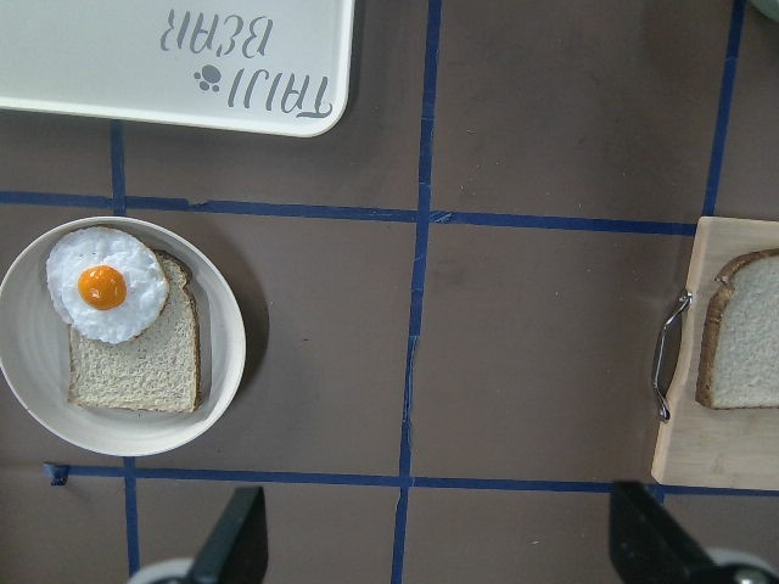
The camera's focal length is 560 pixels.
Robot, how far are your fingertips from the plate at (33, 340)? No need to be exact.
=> approx. 43 cm
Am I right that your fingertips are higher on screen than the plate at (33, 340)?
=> no
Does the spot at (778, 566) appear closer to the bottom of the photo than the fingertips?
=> yes
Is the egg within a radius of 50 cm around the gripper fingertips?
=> yes
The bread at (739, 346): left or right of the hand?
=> right
